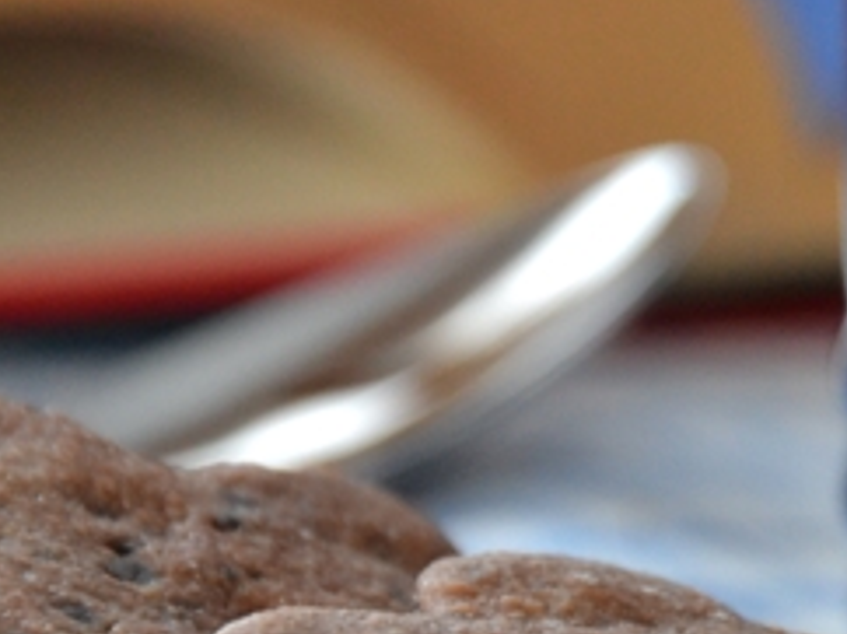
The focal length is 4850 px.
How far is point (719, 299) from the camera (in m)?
0.422
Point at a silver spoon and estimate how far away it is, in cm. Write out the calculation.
Position in the image: (414, 331)
Edge pixels: (120, 443), (715, 204)
Span in the image = √((715 - 120)² + (443 - 204)²) = 641 px
True span ≈ 4.9 cm
Depth = focal length · true span / span in the image = 4850 · 4.9 / 641 = 37.1 cm
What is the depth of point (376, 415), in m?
0.358
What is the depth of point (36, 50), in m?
0.426
